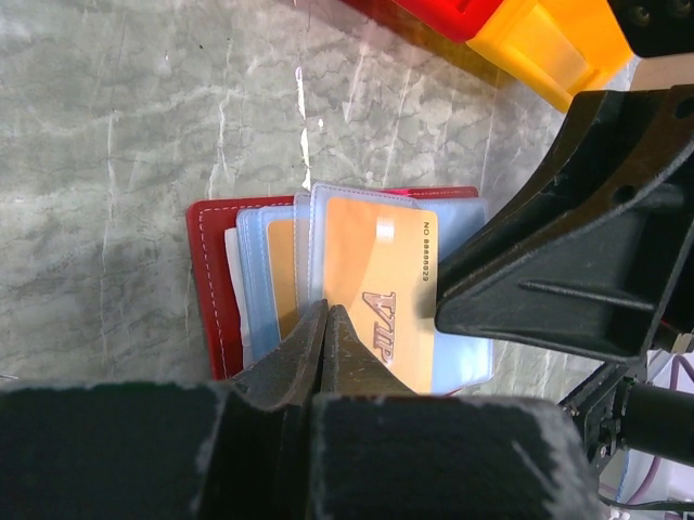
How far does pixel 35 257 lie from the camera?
0.339ft

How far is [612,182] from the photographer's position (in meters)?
0.149

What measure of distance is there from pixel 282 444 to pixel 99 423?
0.075ft

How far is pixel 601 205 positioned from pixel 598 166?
1.69 inches

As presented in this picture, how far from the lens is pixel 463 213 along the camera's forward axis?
0.202m

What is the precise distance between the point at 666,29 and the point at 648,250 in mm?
94

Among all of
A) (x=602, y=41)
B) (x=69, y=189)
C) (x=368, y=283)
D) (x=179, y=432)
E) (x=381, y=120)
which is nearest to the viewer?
(x=179, y=432)

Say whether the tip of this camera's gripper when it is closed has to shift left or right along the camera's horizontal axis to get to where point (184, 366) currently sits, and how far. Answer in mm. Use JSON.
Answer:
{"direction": "left", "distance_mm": 43}

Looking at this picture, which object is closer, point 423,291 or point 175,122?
point 175,122

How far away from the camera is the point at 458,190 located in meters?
0.222

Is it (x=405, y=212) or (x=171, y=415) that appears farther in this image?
(x=405, y=212)

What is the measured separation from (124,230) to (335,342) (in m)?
0.067

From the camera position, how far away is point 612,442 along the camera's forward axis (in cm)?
38.6

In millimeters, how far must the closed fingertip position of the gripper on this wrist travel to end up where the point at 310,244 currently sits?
25

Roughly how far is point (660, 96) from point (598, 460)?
33.2cm

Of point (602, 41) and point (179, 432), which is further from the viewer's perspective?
point (602, 41)

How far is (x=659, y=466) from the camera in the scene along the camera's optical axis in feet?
1.707

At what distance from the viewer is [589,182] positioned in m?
0.181

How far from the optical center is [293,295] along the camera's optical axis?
0.145m

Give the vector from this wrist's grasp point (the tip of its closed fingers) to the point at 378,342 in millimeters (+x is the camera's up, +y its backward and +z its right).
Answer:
(-14, -17, 19)

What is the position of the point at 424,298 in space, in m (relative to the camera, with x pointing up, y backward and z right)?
(-0.015, -0.177, 0.033)

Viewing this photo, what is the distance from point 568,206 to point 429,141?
7.1cm

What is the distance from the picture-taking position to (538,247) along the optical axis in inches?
6.03

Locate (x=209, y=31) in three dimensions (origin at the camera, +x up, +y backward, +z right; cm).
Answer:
(7.2, -13.2, -4.3)

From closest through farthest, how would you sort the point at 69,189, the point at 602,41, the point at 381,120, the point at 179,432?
the point at 179,432
the point at 69,189
the point at 381,120
the point at 602,41

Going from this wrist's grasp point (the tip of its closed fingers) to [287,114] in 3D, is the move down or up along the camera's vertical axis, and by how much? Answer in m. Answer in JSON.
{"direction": "up", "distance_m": 0.071}

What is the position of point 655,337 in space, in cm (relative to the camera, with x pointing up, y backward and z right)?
(-2.9, -16.4, 12.1)
